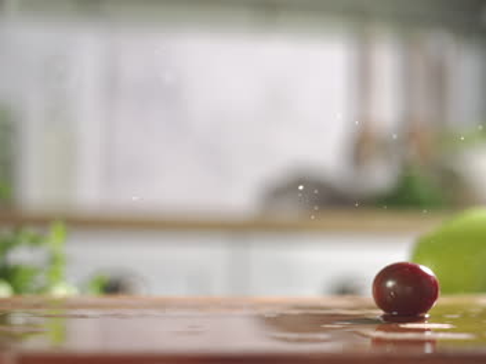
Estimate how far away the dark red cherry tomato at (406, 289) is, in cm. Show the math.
Edges: (371, 289), (440, 289)
Actual span ≈ 2.7 cm
Span in pixels = 440 - 371 = 69 px
Focal length ≈ 1350 px
Depth = focal length · actual span / span in pixels = 1350 · 2.7 / 69 = 52.8 cm
